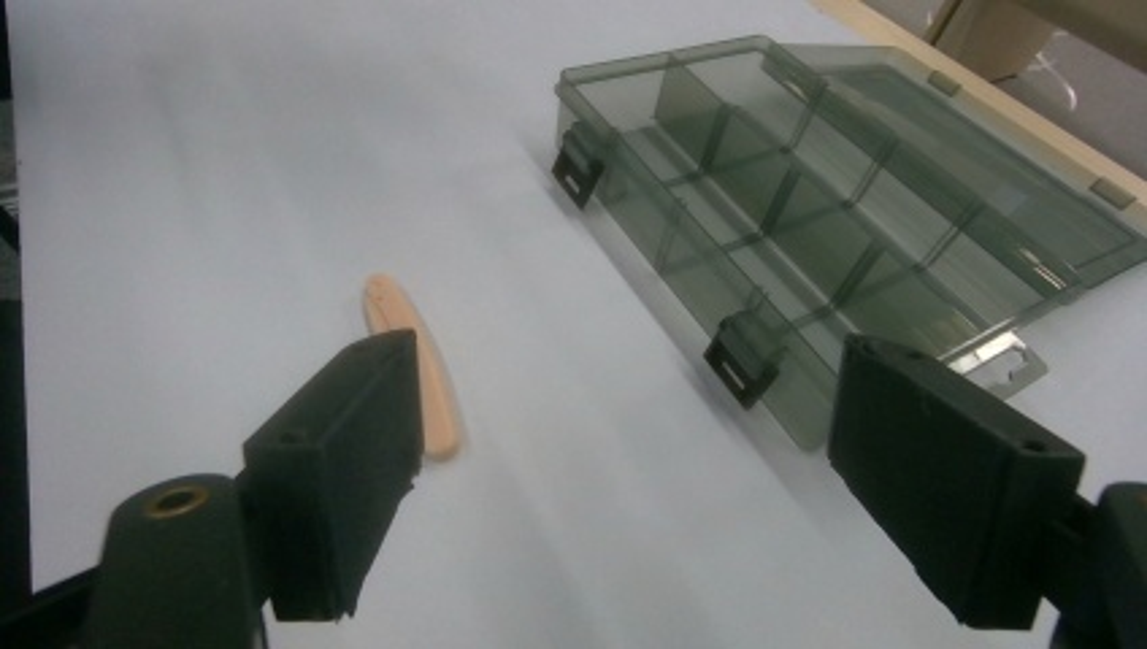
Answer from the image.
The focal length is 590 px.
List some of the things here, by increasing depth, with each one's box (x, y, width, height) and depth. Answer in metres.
- orange wooden stick: [365, 276, 95, 184], 0.224 m
- transparent plastic compartment box: [555, 38, 592, 411], 0.255 m

